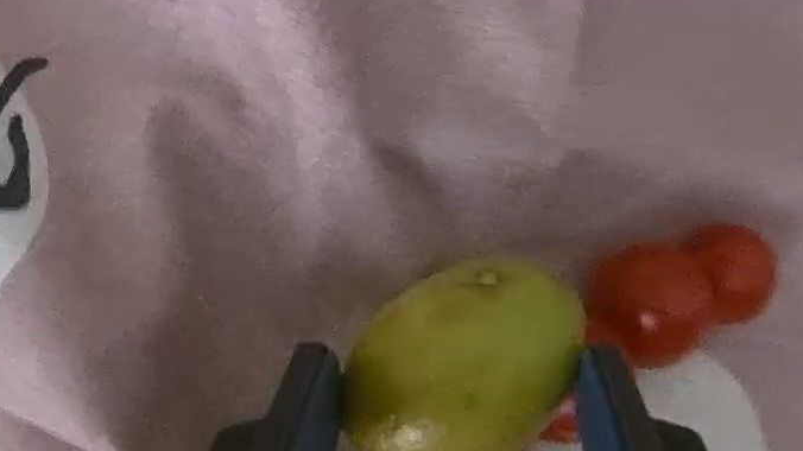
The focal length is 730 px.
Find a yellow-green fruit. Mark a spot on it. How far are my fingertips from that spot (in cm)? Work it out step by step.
Where the fingertips would meet: pixel (466, 373), depth ≈ 13.1 cm
Yellow-green fruit: pixel (466, 387), depth ≈ 11.2 cm
Forward = object depth − fingertip depth = 11.2 − 13.1 = -1.9 cm
Right of the fingertips ≈ 0.0 cm
Down from the fingertips ≈ -0.3 cm
Total distance = √(forward² + right² + down²) = √((-1.9)² + 0.0² + (-0.3)²) = 1.9 cm
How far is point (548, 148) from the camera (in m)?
0.178
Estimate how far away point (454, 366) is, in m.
0.113
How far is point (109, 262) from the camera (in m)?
0.130
